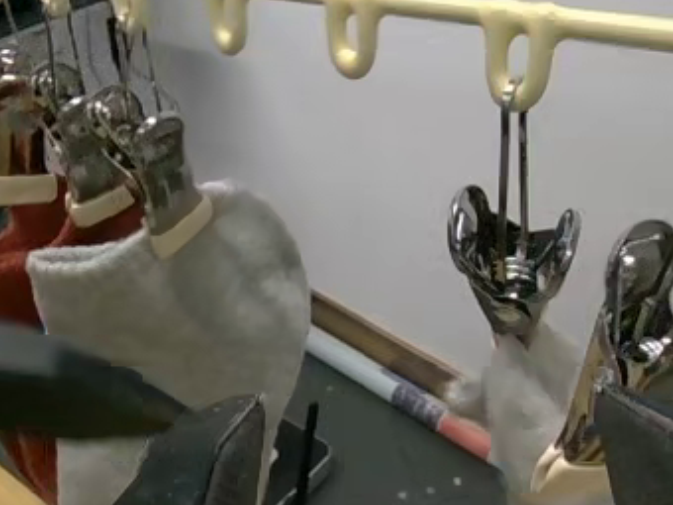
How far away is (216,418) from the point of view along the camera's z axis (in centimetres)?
9.0

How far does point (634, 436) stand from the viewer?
0.090m

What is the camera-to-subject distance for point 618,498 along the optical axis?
0.311ft

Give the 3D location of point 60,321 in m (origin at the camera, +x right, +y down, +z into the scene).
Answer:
(-0.081, 0.021, 0.228)

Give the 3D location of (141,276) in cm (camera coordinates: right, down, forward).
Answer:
(-5.7, 0.7, 22.8)

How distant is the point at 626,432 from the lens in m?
0.092

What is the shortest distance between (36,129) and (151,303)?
0.067 metres

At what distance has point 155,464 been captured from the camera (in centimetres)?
8.0

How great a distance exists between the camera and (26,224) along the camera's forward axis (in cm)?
26.4

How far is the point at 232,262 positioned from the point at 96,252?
0.042m

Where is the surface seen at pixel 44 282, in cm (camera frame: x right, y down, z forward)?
(-8.2, 0.9, 21.9)

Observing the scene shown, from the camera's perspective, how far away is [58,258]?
22.0cm

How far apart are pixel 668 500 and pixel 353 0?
171 mm

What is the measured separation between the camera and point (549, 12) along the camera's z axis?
18.5cm

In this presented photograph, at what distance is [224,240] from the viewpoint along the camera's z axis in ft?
0.789
